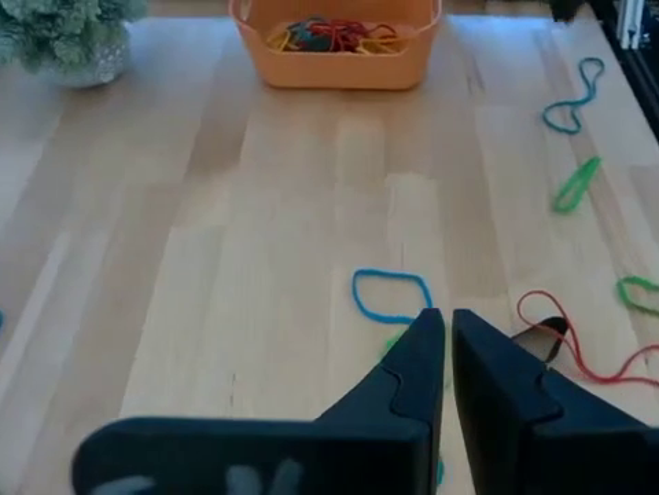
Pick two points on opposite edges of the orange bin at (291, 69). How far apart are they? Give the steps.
Actual size ≈ 18.1 cm
Edge pixels: (246, 44), (431, 44)
Size in pixels = 431 - 246 = 185 px
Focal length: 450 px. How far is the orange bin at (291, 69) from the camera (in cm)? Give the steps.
Depth = focal length * actual size / size in pixels = 450 * 18.1 / 185 = 44.0 cm
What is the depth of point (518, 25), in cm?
55.6
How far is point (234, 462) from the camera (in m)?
0.04
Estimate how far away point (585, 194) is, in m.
0.41
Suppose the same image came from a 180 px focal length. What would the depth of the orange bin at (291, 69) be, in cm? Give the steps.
Depth = focal length * actual size / size in pixels = 180 * 18.1 / 185 = 17.6 cm
